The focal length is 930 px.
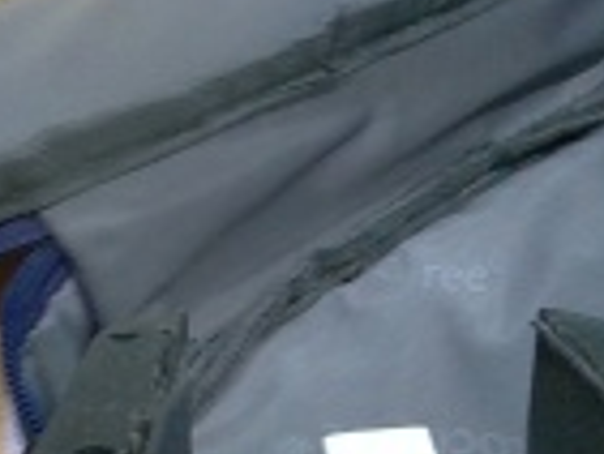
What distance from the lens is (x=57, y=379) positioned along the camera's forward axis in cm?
12.5

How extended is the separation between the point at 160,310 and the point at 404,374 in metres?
0.047

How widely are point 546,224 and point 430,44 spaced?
1.80 inches

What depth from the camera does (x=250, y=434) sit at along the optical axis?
0.162m

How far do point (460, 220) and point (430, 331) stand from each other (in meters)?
0.030

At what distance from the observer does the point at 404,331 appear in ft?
0.589

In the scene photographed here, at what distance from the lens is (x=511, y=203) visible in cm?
20.4

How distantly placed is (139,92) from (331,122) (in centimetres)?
3.9

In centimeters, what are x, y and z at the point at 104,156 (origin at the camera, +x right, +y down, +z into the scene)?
(-3.3, -1.1, 15.5)

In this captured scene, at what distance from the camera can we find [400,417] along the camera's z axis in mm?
167

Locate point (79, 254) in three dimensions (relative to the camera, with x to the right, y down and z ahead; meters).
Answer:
(-0.037, 0.005, 0.151)

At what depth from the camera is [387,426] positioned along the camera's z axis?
0.543 feet

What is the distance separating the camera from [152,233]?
15.9cm

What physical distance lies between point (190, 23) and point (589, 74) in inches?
3.81

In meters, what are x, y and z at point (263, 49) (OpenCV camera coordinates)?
(-0.007, -0.032, 0.171)

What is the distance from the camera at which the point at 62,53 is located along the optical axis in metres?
0.186

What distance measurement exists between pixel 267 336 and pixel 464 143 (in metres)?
0.064

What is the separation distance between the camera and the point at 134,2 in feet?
0.667
